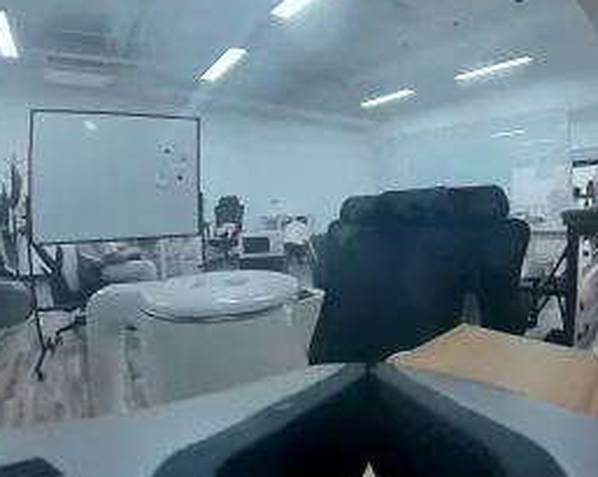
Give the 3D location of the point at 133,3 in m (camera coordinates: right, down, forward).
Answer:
(-2.085, -2.668, 3.589)

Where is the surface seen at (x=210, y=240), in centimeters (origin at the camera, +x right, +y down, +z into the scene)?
(-147.1, 5.0, 596.9)

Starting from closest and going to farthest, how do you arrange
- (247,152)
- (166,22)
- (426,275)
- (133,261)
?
1. (426,275)
2. (133,261)
3. (166,22)
4. (247,152)

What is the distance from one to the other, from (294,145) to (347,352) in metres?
5.354

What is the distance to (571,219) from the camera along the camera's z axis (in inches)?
34.59

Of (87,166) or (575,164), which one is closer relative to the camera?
(87,166)

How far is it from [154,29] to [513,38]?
18.172 ft

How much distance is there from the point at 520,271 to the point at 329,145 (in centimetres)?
554.7

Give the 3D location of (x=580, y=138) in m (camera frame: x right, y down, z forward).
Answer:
(4.455, -1.533, 4.327)

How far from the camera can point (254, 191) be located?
6.225 m

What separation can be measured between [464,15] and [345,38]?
191.4 centimetres

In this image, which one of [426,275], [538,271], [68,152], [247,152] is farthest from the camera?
[247,152]

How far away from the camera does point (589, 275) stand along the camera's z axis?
3.255ft

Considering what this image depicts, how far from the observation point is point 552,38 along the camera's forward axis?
393.8 centimetres

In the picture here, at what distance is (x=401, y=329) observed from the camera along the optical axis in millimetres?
1459

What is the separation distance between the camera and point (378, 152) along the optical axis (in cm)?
655.1

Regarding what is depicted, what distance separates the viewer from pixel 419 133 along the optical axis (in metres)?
5.936

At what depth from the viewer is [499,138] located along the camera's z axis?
5.068m

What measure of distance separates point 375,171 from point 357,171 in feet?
1.221

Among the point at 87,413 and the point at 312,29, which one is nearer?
the point at 87,413

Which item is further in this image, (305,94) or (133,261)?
(305,94)

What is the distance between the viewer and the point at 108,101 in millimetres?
5108

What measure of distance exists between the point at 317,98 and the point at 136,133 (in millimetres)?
5003
